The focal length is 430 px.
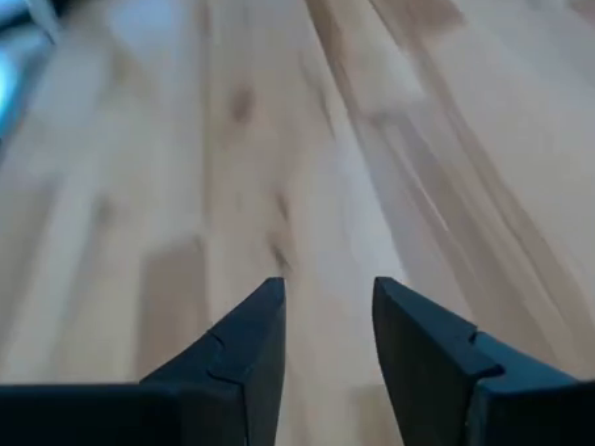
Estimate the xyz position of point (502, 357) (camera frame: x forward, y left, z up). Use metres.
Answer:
(0.066, -0.032, -0.021)

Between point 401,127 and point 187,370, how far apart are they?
0.639ft

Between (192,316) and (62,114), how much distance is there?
305mm

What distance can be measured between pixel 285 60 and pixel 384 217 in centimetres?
17.0

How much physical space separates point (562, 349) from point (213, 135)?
0.23m

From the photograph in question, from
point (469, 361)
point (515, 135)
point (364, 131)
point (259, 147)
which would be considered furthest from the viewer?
point (259, 147)

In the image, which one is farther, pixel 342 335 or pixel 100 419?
pixel 342 335

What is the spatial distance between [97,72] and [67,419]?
470mm

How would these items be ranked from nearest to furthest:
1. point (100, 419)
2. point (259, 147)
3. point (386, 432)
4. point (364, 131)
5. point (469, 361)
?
point (100, 419) < point (469, 361) < point (386, 432) < point (364, 131) < point (259, 147)

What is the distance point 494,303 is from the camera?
0.16 metres

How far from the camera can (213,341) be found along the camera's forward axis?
0.231 ft

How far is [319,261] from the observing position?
197 millimetres

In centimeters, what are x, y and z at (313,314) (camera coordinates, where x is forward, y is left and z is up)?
(18.2, -0.7, -3.9)

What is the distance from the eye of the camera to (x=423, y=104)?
232mm

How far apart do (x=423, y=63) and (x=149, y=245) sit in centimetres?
19.3

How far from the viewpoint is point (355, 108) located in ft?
0.82

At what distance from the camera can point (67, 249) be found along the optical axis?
0.892 feet

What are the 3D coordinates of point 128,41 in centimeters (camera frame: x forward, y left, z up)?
(45.4, 18.2, 19.5)

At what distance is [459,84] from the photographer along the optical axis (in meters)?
0.23

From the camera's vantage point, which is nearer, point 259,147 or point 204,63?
point 259,147

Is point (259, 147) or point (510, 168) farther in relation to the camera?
point (259, 147)

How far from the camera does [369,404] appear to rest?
0.15 m

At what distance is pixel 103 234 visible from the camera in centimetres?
26.8
